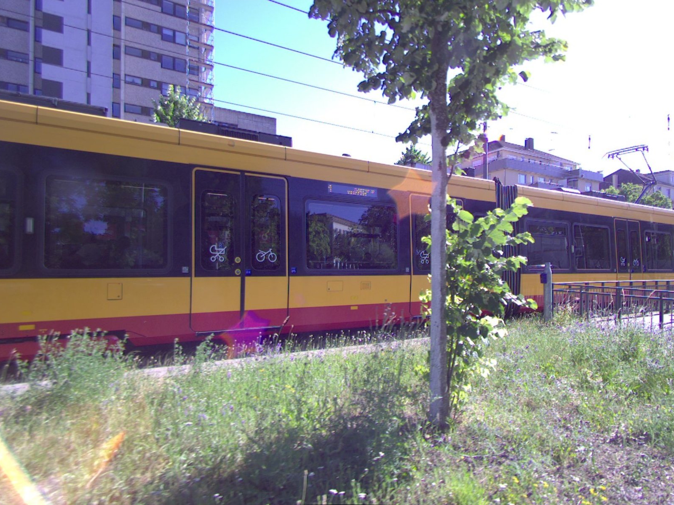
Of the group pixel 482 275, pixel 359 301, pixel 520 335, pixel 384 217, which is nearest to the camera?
pixel 482 275

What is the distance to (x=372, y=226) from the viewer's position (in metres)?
7.76

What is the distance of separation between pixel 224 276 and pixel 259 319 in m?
0.88

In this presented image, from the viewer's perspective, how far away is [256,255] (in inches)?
274

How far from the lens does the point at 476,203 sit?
9.38m

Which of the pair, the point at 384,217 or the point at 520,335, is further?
the point at 384,217

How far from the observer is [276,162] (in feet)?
22.6

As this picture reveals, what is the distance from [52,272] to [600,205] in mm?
13165

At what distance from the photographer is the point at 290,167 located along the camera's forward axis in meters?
6.98

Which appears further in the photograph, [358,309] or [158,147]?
[358,309]

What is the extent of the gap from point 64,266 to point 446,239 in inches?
187

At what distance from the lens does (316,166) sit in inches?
285

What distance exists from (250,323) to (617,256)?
1160cm

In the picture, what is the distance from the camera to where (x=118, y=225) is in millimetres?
5644

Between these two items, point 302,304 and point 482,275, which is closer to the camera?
point 482,275

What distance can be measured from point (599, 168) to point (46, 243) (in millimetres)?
72974

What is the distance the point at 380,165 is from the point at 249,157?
2584mm

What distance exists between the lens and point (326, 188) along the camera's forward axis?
24.4 feet

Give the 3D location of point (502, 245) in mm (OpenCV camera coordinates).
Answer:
(1284, -49, 3177)

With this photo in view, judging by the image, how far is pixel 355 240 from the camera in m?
7.58

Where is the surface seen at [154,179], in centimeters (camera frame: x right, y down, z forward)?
(-256, -98, 591)

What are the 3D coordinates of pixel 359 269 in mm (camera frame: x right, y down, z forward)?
(416, 305, 7543)

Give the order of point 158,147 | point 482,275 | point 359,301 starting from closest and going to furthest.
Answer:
point 482,275, point 158,147, point 359,301
